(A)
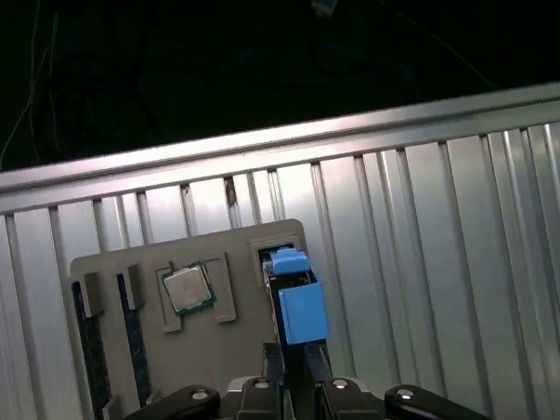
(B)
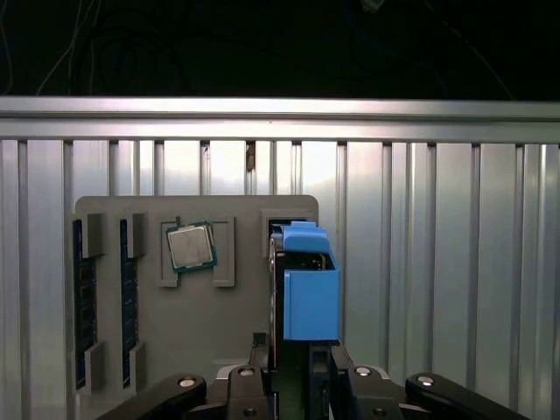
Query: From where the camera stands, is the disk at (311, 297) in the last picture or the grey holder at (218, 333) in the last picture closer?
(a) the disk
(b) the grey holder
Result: a
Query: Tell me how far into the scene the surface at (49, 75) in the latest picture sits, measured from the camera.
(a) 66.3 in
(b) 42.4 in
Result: b
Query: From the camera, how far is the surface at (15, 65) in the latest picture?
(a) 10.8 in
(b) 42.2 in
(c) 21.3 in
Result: b
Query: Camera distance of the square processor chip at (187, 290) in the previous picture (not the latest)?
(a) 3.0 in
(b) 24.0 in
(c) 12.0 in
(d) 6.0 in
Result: c
